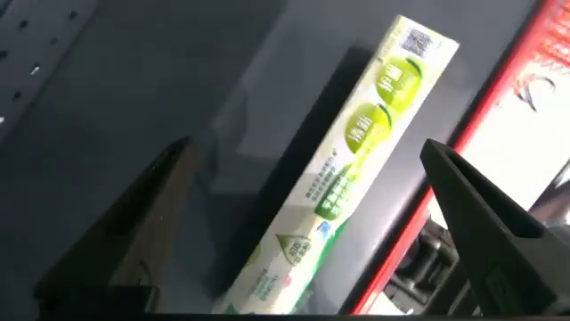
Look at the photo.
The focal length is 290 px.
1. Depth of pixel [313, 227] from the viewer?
6 inches
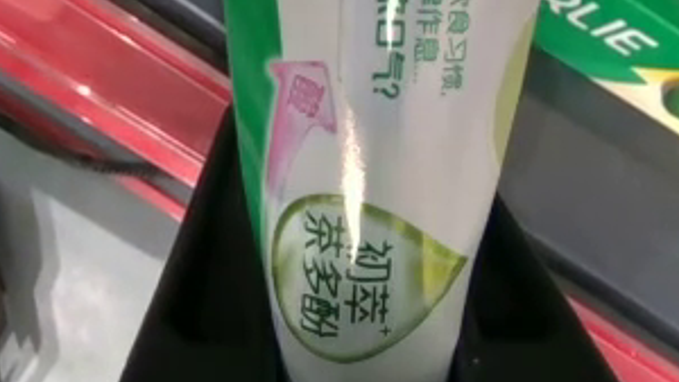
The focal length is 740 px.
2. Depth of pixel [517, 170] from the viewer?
9 inches
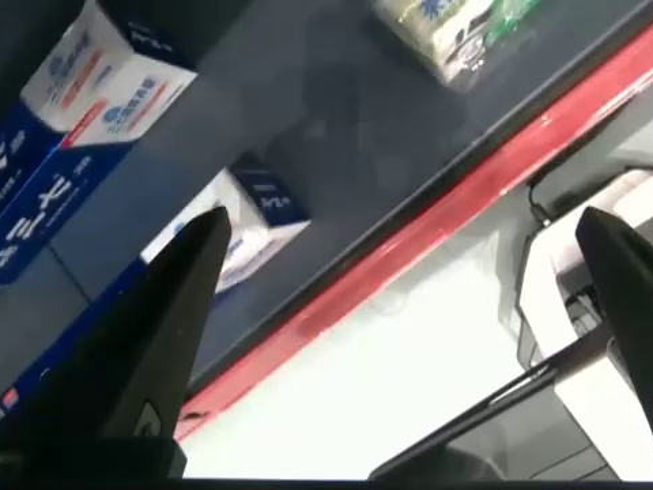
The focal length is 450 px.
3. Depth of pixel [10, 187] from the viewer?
11 inches
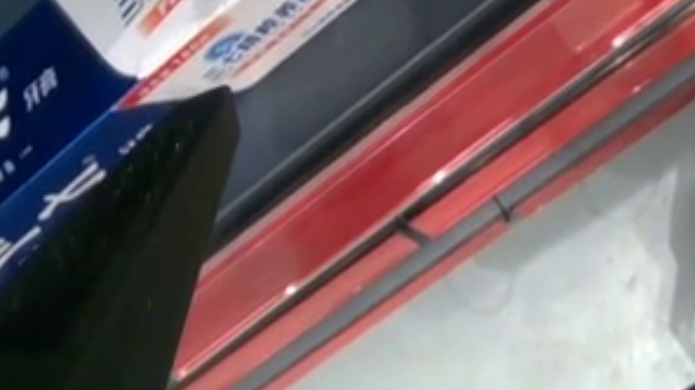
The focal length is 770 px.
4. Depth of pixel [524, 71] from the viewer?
10 inches
